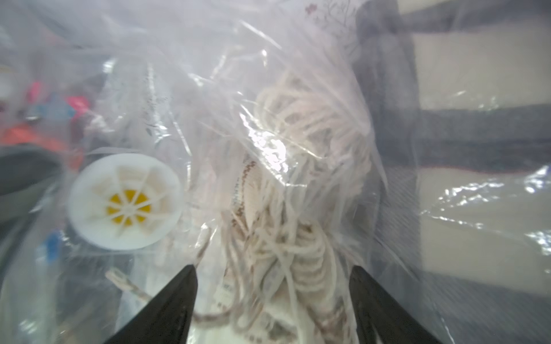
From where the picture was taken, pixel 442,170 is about 6.2 inches away.
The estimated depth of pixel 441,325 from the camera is 5.3 inches.
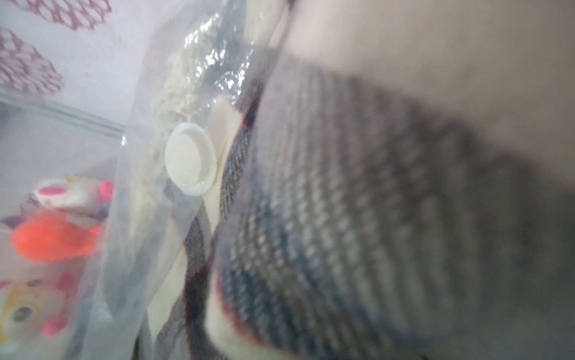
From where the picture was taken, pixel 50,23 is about 14.5 inches away.
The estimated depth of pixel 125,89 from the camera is 19.5 inches.
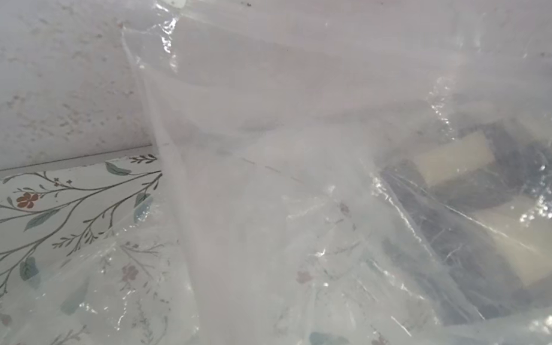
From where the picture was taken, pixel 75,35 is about 12.7 inches away.
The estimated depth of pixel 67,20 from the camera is 12.2 inches.
